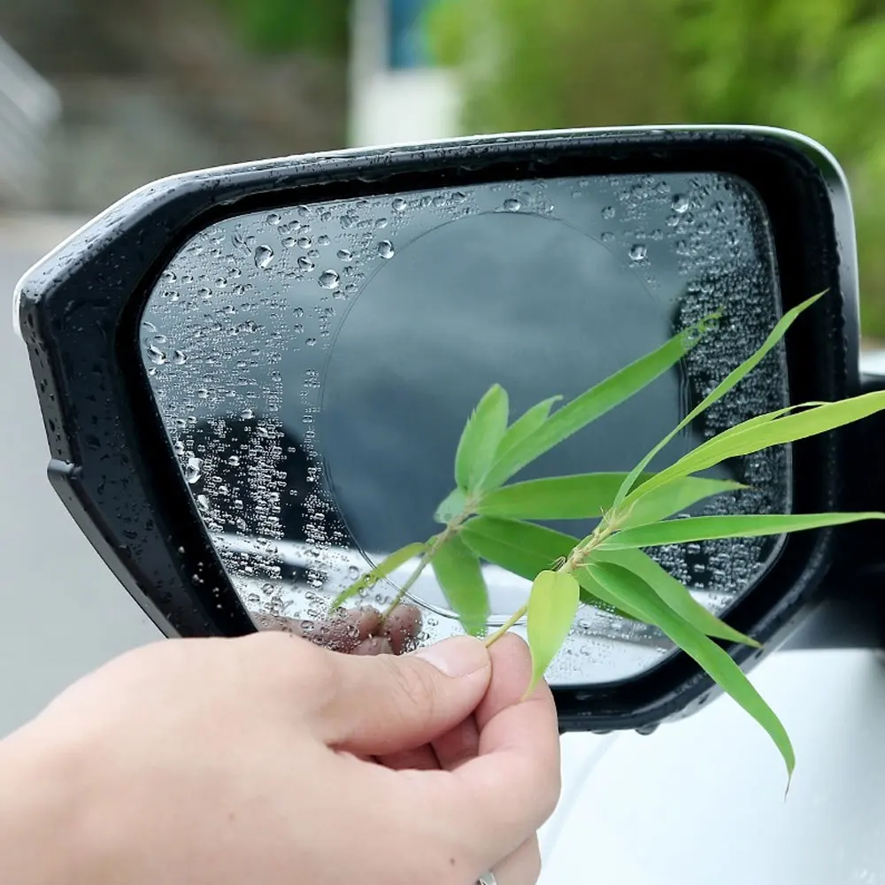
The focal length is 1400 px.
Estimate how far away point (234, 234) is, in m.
0.365
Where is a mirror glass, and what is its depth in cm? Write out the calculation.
Location: (419, 341)
Opposite edges: (163, 411), (773, 323)
Size in the image = √((773 − 163)² + (411 − 323)²) = 616 px
Physical size ≈ 18.3 cm
Distance from the camera = focal length × physical size ÷ size in the image = 1400 × 18.3 ÷ 616 = 41.6 cm
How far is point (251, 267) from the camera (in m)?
0.374
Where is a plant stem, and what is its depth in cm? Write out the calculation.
Location: (565, 567)
Opposite edges: (486, 646), (607, 527)
Size in the image = √((607 − 486)² + (646 − 527)²) = 170 px
Physical size ≈ 4.1 cm
Distance from the camera = focal length × physical size ÷ size in the image = 1400 × 4.1 ÷ 170 = 33.8 cm
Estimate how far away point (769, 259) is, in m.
0.430
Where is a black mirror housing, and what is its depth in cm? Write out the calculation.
Location: (179, 207)
Opposite edges: (36, 380), (854, 343)
Size in the image = √((854 − 36)² + (380 − 343)²) = 819 px
Physical size ≈ 21.2 cm
Distance from the camera = focal length × physical size ÷ size in the image = 1400 × 21.2 ÷ 819 = 36.2 cm
